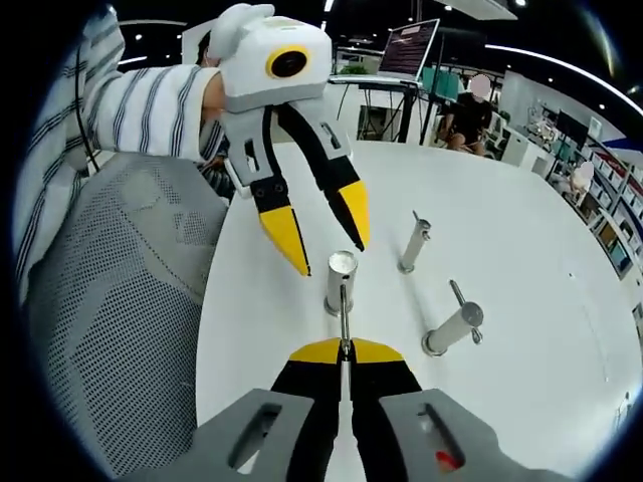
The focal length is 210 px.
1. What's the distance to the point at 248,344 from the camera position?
0.156 m
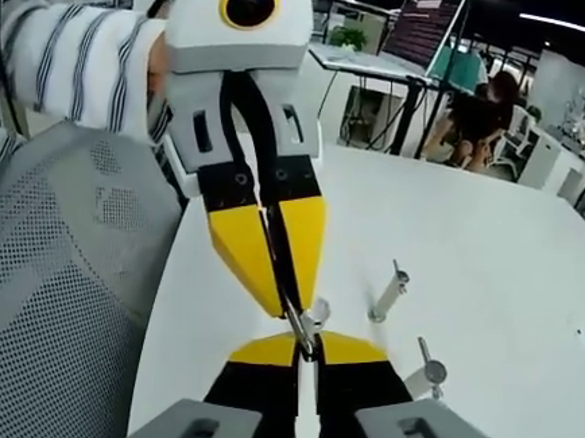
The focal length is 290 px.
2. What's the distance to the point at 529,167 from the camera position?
2.480 m
